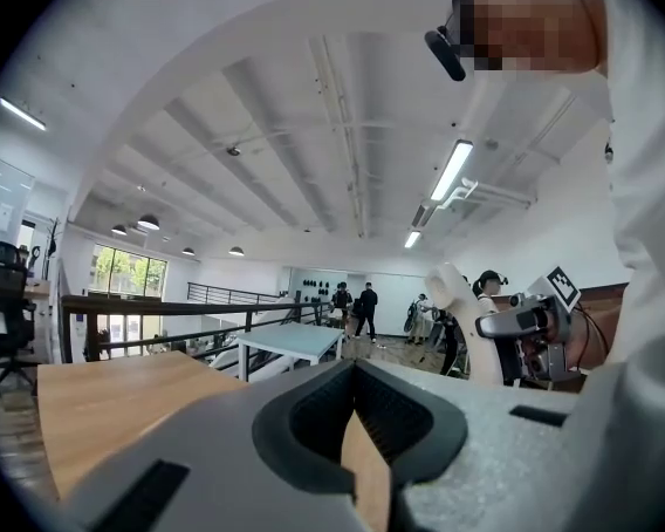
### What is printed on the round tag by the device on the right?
The tag is square, with a black-and-white pattern.

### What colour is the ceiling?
White

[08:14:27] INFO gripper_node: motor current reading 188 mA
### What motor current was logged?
The logged motor current was 188 mA.

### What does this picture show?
A wide-angle view from a gripper shows a large indoor room with tables, a railing and several people standing in the background.

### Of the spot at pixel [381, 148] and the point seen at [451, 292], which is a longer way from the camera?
The spot at pixel [381, 148].

